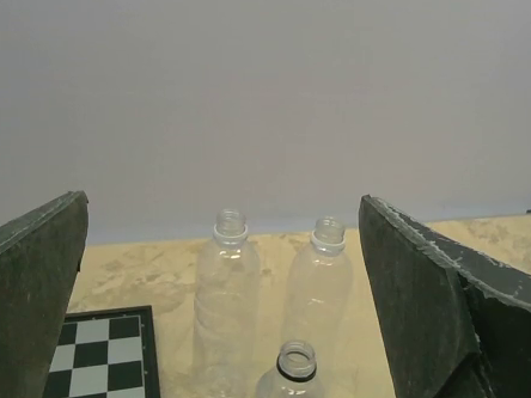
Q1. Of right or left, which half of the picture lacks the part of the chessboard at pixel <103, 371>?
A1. right

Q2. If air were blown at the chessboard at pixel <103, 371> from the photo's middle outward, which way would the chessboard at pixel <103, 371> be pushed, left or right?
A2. left

